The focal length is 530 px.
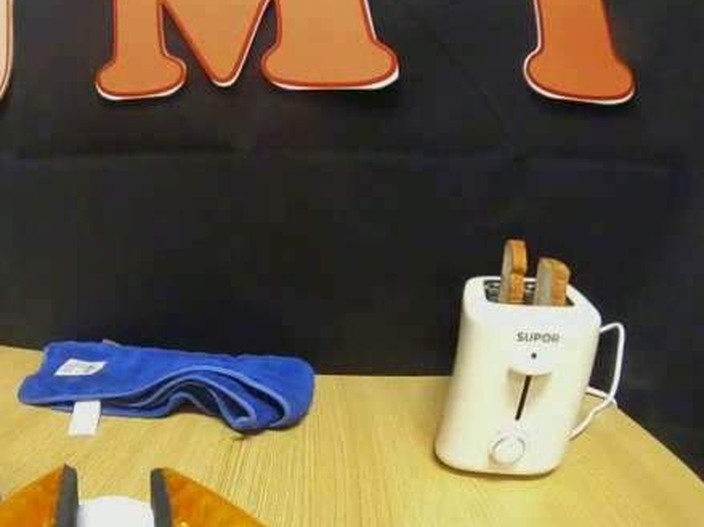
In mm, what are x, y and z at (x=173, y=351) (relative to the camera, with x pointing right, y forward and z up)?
(-218, 607, -128)

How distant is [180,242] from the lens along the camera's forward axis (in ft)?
1.950

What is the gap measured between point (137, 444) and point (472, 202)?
0.445m

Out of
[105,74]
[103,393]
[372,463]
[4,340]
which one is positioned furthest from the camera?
[4,340]

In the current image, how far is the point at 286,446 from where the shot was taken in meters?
0.465

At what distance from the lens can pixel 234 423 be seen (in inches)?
18.88

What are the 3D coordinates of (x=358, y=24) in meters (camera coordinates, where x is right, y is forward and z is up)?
(0.033, 0.516, 0.288)

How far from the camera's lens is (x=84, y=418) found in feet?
1.504

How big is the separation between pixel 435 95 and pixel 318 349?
360 mm

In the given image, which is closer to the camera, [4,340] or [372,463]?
[372,463]

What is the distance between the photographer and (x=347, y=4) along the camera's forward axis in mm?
511

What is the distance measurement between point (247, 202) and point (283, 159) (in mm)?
71

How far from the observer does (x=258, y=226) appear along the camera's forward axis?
1.926 ft

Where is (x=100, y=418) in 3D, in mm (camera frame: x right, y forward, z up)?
(-250, 469, -192)

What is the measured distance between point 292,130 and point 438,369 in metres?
0.366

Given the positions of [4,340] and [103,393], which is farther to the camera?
[4,340]

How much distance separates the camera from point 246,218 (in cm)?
58.5

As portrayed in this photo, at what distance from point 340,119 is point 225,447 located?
1.313 ft

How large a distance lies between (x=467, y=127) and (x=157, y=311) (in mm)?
453

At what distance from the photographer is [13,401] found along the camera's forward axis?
0.469 m

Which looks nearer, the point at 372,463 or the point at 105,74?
the point at 372,463

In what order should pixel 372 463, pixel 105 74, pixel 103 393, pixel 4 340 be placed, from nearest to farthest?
pixel 372 463, pixel 103 393, pixel 105 74, pixel 4 340

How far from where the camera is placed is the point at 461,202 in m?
0.564
